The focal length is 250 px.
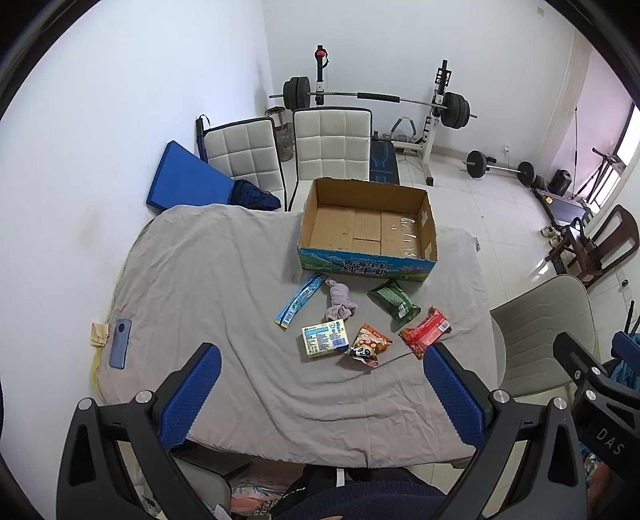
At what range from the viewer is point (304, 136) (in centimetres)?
109.3

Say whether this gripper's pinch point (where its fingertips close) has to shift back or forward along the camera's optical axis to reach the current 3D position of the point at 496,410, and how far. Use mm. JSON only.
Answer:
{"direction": "back", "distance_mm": 73}

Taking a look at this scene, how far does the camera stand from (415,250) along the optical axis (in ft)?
2.156

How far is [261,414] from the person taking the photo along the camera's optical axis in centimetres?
45.9

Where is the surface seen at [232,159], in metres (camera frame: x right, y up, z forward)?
(-0.453, 0.571, 1.097)

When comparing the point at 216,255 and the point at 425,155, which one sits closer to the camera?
the point at 216,255

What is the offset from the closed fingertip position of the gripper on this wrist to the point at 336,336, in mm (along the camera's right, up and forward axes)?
(32, -105, 387)

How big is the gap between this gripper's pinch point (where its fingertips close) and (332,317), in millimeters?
431

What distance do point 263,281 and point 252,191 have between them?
0.711 metres

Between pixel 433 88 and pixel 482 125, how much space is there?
26.62 inches

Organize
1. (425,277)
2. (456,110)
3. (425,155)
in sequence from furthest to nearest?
(425,155) > (456,110) > (425,277)

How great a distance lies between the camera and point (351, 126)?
1044 mm

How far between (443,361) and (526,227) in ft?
8.026

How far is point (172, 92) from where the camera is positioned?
0.678 m

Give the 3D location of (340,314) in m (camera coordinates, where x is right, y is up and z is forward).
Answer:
(0.043, -0.097, 0.560)

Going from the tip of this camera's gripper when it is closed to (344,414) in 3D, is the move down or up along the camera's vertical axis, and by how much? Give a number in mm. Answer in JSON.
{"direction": "down", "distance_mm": 264}

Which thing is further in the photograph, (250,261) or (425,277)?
(250,261)

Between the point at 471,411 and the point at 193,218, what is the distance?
0.869 m

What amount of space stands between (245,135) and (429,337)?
1.138 metres

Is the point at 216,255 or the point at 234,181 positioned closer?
the point at 216,255

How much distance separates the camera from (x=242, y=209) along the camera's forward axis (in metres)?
0.765

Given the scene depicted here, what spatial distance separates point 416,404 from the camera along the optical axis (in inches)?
17.88

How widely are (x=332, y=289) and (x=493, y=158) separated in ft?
8.804

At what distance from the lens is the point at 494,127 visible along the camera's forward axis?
1.715 meters

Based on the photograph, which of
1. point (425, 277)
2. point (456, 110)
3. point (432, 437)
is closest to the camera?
point (432, 437)

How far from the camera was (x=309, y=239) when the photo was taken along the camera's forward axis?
0.668 metres

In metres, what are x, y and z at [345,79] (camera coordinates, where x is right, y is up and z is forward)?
(0.210, 1.675, 1.647)
